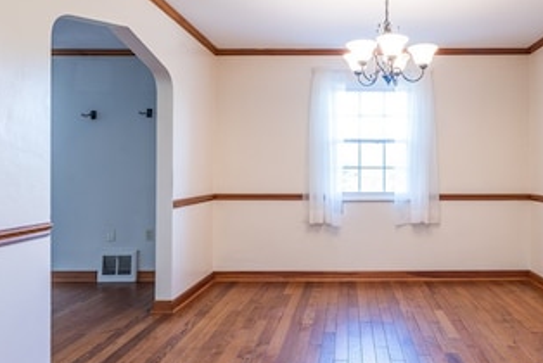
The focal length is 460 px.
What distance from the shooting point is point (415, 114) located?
4.45 meters

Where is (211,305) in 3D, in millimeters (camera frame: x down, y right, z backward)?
(1052, -467, -4067)

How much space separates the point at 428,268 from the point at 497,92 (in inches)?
77.5

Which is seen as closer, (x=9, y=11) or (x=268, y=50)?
(x=9, y=11)

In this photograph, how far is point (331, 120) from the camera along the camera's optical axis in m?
4.60

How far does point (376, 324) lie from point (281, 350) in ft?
2.64

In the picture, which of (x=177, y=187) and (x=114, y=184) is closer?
(x=177, y=187)

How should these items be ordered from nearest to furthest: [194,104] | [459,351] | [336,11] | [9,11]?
1. [9,11]
2. [459,351]
3. [336,11]
4. [194,104]

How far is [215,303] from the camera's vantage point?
412 cm

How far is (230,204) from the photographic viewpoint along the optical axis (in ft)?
16.1

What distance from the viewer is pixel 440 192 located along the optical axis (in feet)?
14.7

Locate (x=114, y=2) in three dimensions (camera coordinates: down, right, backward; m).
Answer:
(-1.07, -0.90, -2.93)

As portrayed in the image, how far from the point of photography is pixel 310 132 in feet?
15.3

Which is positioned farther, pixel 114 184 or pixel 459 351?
pixel 114 184

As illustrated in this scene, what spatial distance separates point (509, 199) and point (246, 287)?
2.83m

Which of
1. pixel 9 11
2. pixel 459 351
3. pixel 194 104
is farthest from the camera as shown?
pixel 194 104

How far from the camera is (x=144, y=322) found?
12.1 ft

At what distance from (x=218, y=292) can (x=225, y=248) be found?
0.56 m

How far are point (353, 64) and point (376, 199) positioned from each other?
77.0 inches

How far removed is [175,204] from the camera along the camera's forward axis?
3886 millimetres

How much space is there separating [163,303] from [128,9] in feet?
7.20

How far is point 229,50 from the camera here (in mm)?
4826

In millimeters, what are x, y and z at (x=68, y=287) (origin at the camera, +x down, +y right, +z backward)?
(1027, -1901, -4872)
